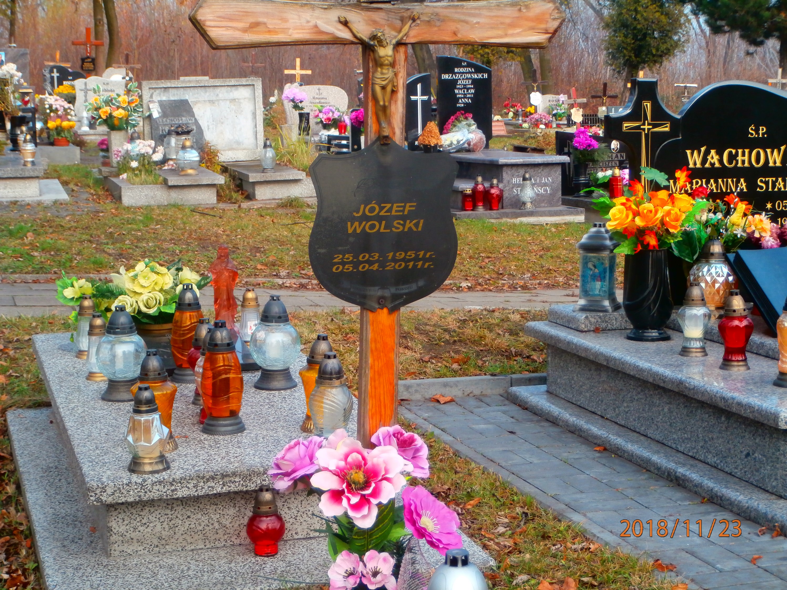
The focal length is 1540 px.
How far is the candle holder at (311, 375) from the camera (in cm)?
420.1
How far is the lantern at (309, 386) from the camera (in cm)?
420.1
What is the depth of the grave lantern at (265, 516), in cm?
364.7
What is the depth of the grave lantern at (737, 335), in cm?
465.6
